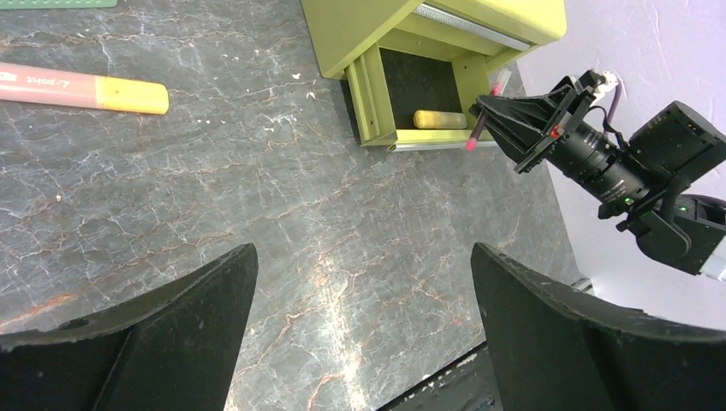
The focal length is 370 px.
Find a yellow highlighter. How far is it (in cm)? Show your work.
Location: (31, 85)
Edges: (81, 107), (85, 75)
Apparent size = √((85 - 81)² + (107 - 75)²) = 32 px
Physical size ≈ 2.2 cm
Depth = focal length · physical size / apparent size = 370 · 2.2 / 32 = 25.4 cm
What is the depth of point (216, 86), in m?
0.332
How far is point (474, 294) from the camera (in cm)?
50.8
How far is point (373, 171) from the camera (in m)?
0.437
